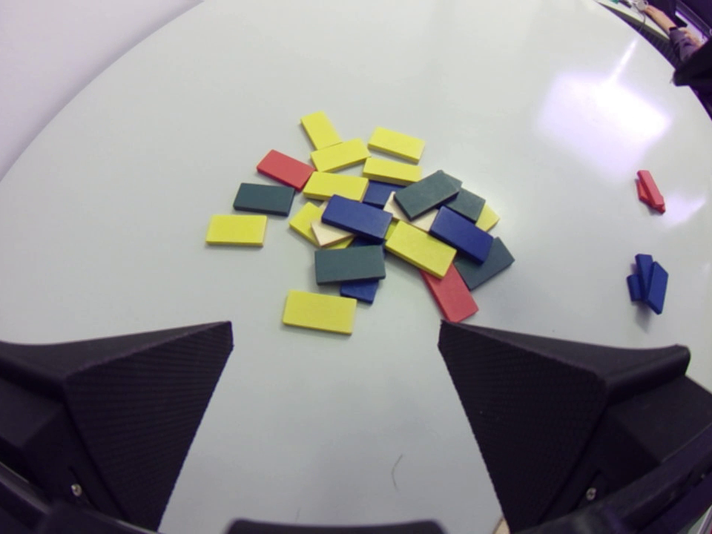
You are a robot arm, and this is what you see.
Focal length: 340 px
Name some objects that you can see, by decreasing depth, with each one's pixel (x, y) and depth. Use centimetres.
yellow rectangular block: [317, 126]; 26.4 cm
yellow rectangular block: [395, 143]; 25.2 cm
yellow rectangular block: [336, 157]; 24.8 cm
red rectangular block: [291, 172]; 24.4 cm
yellow rectangular block: [393, 172]; 23.9 cm
dark green rectangular block: [258, 198]; 23.6 cm
yellow rectangular block: [320, 185]; 23.3 cm
blue rectangular block: [377, 193]; 23.2 cm
yellow rectangular block: [238, 230]; 22.5 cm
yellow rectangular block: [300, 222]; 22.5 cm
yellow rectangular block: [487, 219]; 22.0 cm
blue rectangular block: [371, 222]; 21.1 cm
blue rectangular block: [449, 227]; 20.9 cm
yellow rectangular block: [414, 246]; 20.8 cm
dark green rectangular block: [367, 262]; 20.4 cm
yellow rectangular block: [320, 311]; 19.8 cm
red rectangular block: [454, 299]; 19.7 cm

